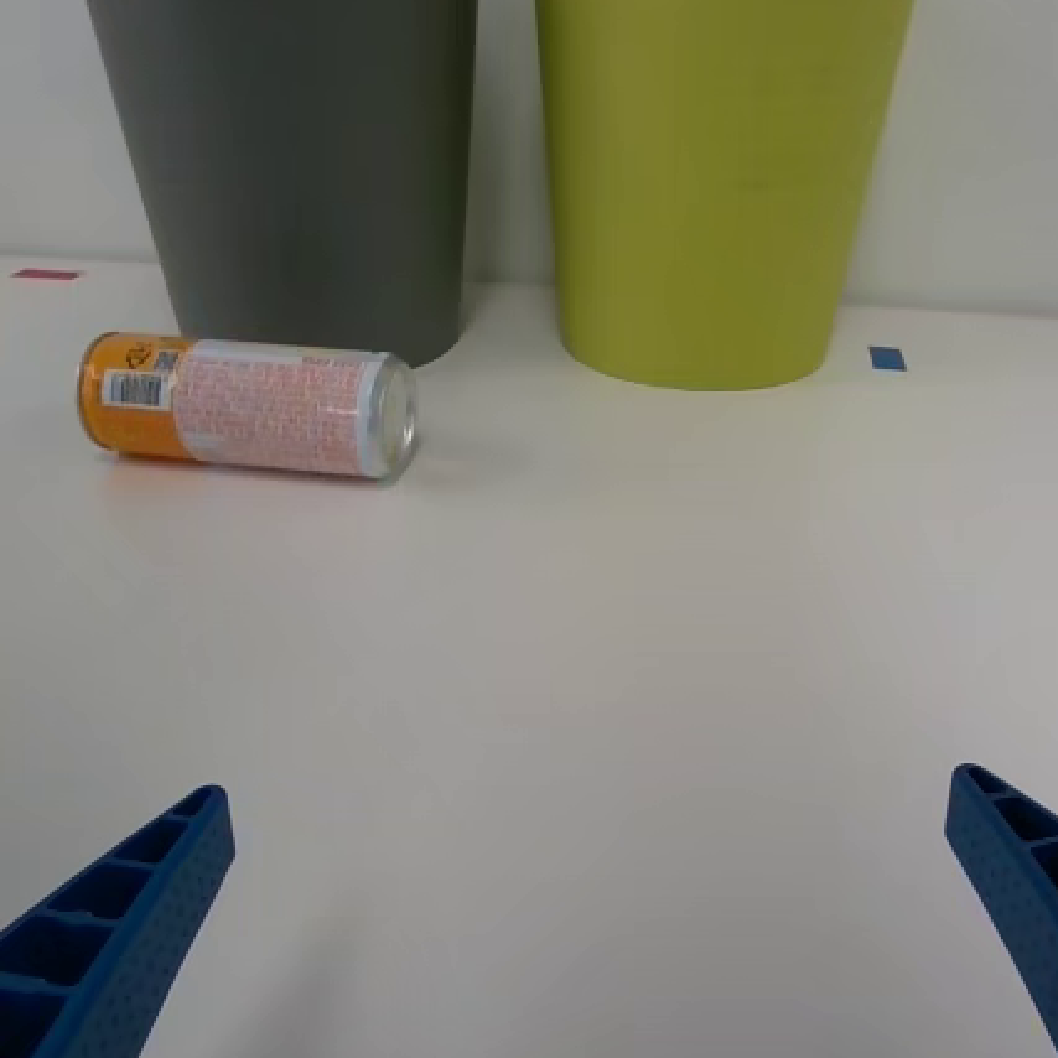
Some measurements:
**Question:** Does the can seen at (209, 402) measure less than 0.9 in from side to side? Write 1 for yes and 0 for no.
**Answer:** 0

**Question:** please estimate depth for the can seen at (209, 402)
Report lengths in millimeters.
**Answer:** 395 mm.

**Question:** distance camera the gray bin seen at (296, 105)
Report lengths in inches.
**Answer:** 17.1 in.

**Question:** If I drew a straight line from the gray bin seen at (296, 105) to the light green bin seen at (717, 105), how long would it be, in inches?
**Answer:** 7.5 in.

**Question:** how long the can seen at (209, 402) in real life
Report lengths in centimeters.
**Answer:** 14.0 cm.

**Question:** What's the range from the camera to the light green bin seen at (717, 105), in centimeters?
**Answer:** 43.9 cm.

